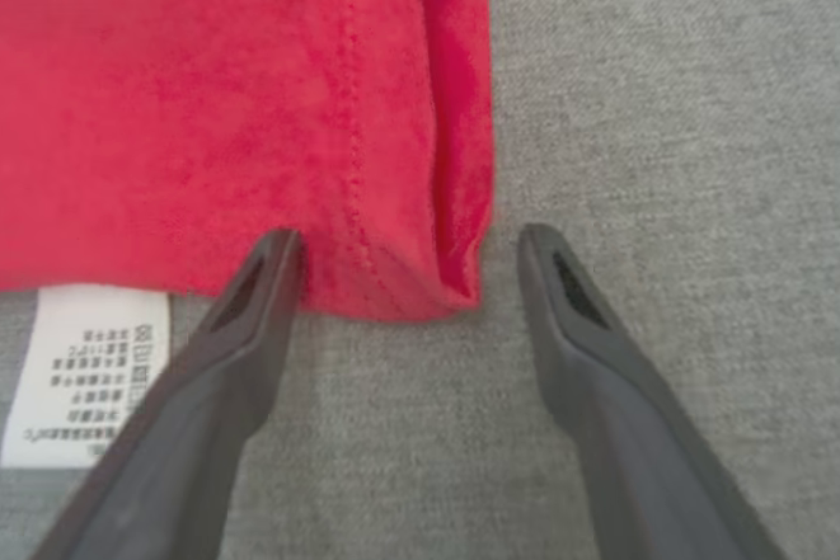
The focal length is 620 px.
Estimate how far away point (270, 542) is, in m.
0.098
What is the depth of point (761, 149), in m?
0.102
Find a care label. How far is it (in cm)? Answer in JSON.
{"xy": [87, 372], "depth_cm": 11.1}
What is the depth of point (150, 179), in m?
0.114
